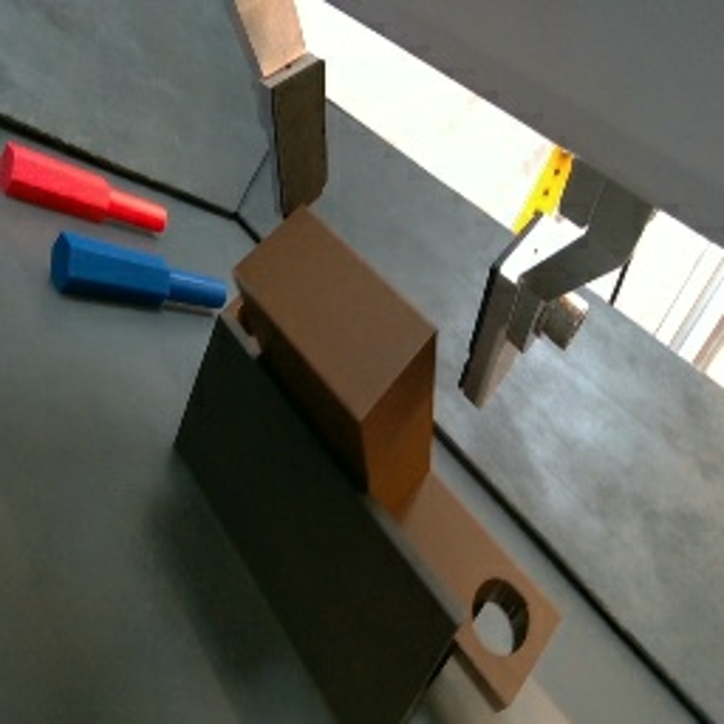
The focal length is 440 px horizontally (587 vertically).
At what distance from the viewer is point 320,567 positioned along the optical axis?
14.3 centimetres

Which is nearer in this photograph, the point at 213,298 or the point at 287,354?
the point at 287,354

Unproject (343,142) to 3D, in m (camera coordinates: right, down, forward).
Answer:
(-0.012, -0.207, 0.549)

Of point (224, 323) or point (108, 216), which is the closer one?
point (224, 323)

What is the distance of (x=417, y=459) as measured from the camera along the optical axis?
16.0 centimetres

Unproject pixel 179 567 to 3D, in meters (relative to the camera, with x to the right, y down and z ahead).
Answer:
(-0.058, 0.050, 0.146)

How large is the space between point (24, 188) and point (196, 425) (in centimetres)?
18.0

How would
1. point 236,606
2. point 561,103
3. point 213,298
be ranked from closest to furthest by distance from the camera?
point 561,103, point 236,606, point 213,298

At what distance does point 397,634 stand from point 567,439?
0.28 metres

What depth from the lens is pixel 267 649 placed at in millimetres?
142

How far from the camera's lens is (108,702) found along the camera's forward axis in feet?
0.35

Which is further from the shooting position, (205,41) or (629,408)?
(205,41)

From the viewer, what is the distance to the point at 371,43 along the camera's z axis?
26.39 inches

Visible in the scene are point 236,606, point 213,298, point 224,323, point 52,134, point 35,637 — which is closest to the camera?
point 35,637

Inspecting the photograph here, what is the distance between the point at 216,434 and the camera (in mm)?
172

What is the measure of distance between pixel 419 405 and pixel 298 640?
0.236 ft

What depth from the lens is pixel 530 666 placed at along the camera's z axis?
0.480ft

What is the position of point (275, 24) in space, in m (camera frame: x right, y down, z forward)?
(-0.023, -0.075, 0.128)

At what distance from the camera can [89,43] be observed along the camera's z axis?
0.37 meters

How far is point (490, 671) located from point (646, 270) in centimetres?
44.8

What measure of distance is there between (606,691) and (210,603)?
0.22 metres

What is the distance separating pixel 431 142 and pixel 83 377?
0.53 m

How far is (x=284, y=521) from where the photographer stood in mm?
152
